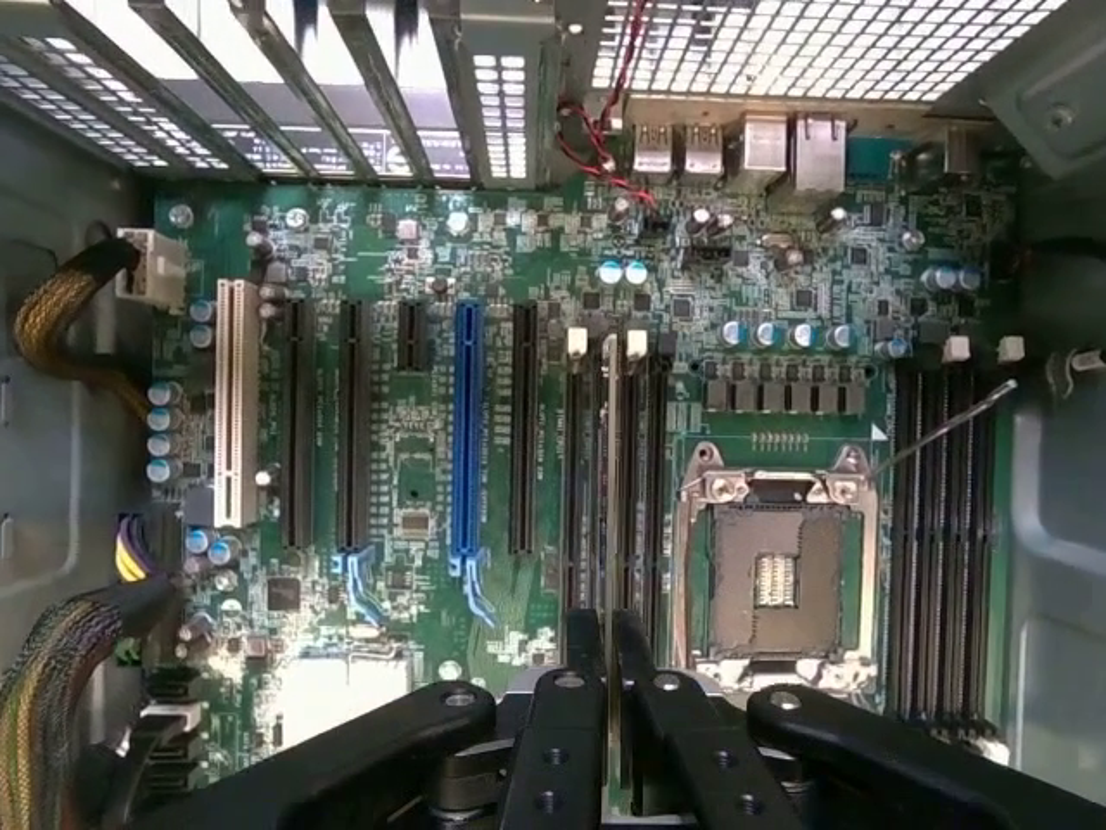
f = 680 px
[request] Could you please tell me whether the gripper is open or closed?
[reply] Nearly closed
[request] Looking at the picture, what's the actual width of the empty processor socket at pixel <787, 571>? Write numbers in words.
[reply] five centimetres
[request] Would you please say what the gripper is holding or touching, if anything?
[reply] The gripper appears to be holding a thin, upright stick, likely a memory module, between its fingers.
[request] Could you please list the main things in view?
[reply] Motherboard, computer case, slots, processor socket, cables, gripper
